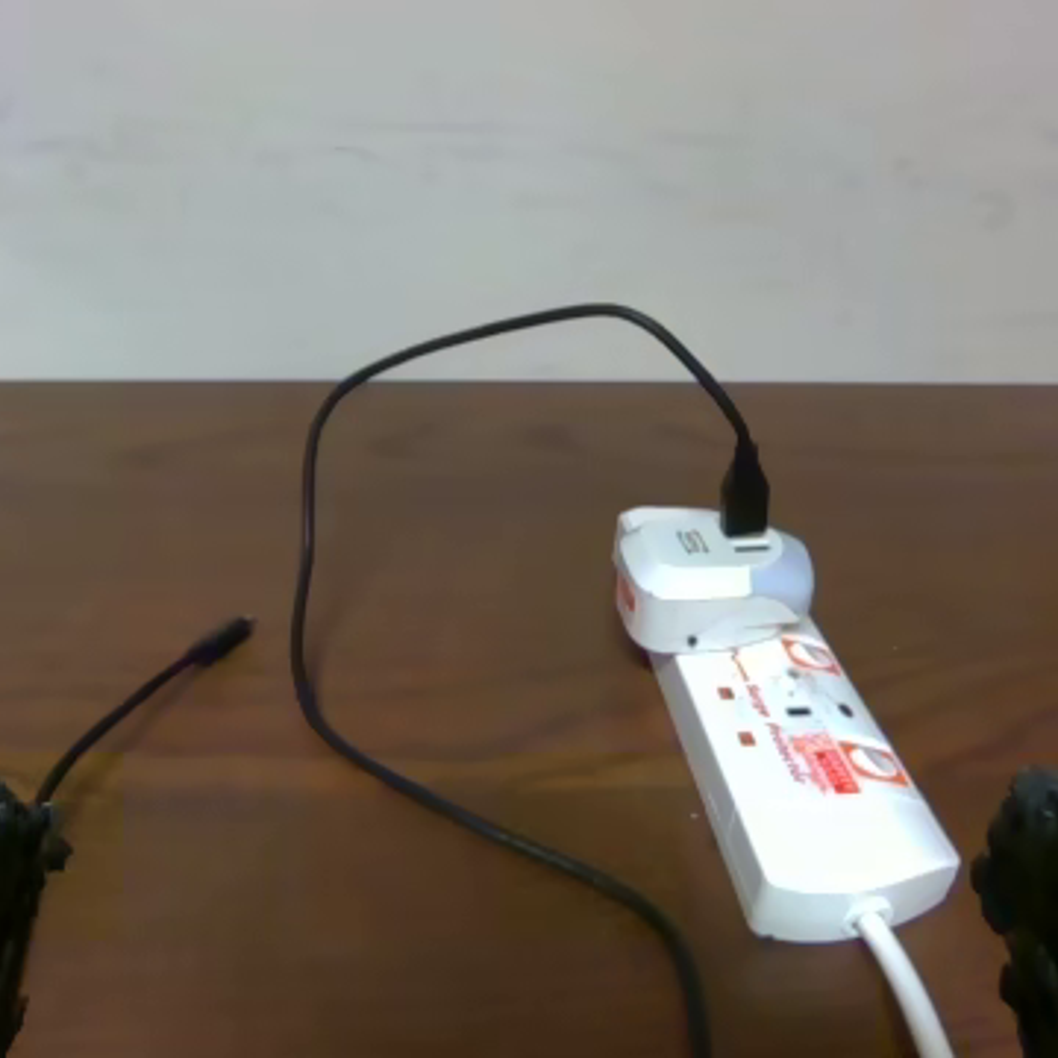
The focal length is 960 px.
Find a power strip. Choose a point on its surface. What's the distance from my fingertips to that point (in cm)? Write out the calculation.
Where the fingertips would meet: at (488, 875), depth ≈ 9.5 cm
Power strip: at (830, 836), depth ≈ 27.4 cm
Forward = object depth - fingertip depth = 27.4 - 9.5 = 17.9 cm
Right of the fingertips ≈ 9.8 cm
Down from the fingertips ≈ 5.5 cm
Straight-line distance = sqrt(forward^2 + right^2 + down^2) = sqrt(17.9^2 + 9.8^2 + 5.5^2) = 21.1 cm
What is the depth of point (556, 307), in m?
0.59
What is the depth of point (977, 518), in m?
0.47
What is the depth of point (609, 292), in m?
0.58
